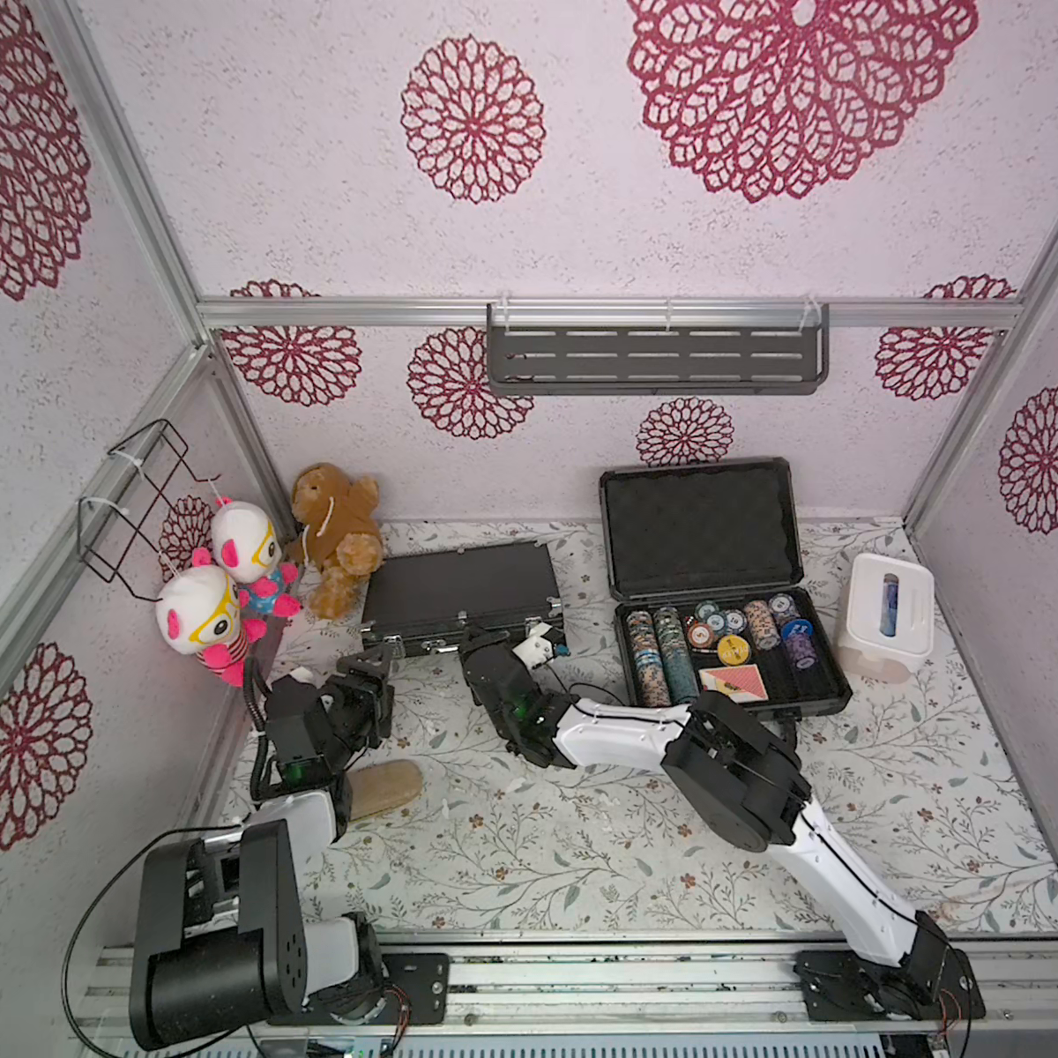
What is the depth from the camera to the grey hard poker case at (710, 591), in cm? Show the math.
Actual size: about 33.4 cm
Opposite edges: (611, 598), (808, 584)
Apparent size = sqrt((808 - 611)^2 + (598 - 584)^2) = 197 px
Focal length: about 660 px
Depth = focal length * actual size / apparent size = 660 * 33.4 / 197 = 111.9 cm
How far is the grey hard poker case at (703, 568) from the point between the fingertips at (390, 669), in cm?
52.3
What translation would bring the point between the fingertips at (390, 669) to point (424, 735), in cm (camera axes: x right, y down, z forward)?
3.3, 10.5, 6.3
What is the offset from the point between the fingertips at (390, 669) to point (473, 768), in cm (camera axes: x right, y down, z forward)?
11.1, 14.5, 3.2
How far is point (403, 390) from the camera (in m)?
1.061
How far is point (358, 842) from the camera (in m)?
0.866
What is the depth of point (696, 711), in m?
0.623
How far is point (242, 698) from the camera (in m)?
0.674
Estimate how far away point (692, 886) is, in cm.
83.3
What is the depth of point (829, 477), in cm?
121.2
